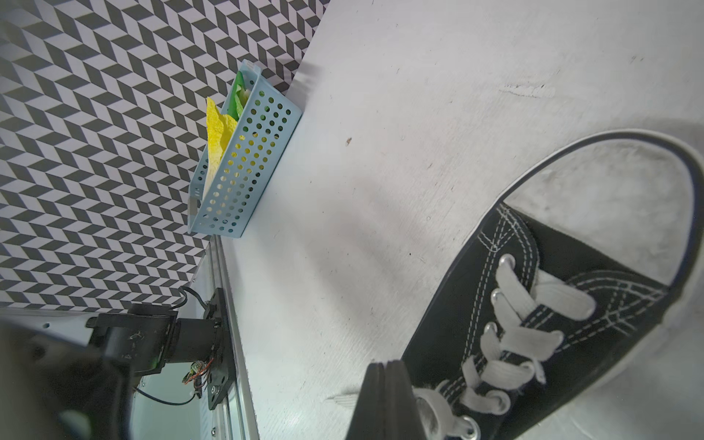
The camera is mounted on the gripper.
Input: The sneaker to the right of the gripper? Answer yes or no.
Output: yes
Input: Moving left or right — which one takes the gripper toward the pale blue perforated basket near (221, 209)?
Output: left
Input: With respect to the camera, is the sneaker moved farther or closer when it's brought to the pale blue perforated basket near (221, 209)?
Output: farther
